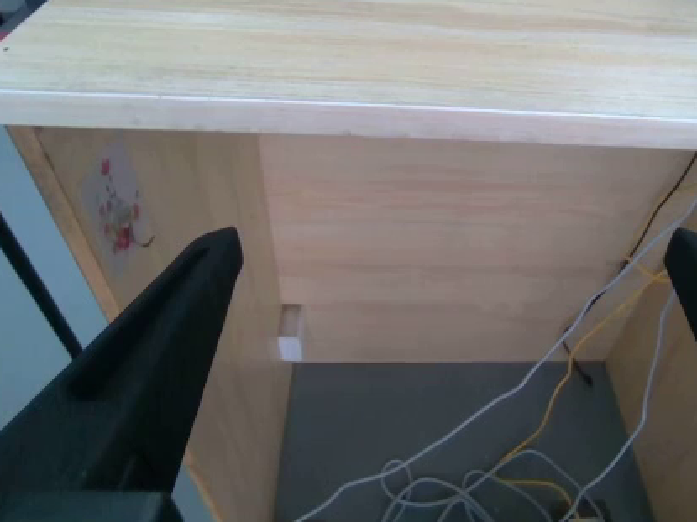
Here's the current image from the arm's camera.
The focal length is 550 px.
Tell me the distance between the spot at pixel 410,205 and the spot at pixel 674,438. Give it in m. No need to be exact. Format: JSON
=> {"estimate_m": 0.69}
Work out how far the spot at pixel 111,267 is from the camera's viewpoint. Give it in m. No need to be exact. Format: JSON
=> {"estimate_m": 0.39}
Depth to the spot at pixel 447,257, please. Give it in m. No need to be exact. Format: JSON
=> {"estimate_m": 1.09}
